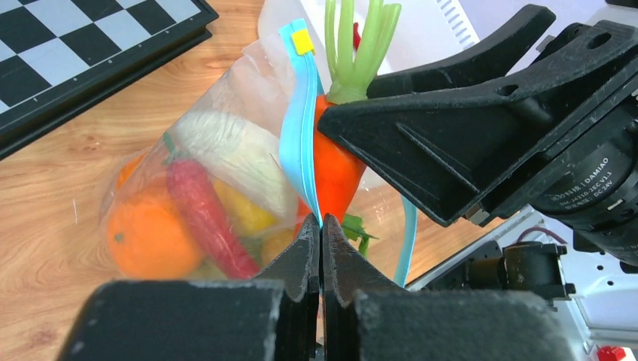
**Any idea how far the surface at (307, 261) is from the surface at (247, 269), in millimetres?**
127 mm

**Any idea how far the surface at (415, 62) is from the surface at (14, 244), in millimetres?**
559 mm

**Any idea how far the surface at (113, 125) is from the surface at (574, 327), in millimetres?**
872 mm

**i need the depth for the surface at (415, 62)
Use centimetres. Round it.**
55 cm

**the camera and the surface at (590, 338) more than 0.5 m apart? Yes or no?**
yes

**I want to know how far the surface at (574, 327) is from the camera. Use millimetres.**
658 mm

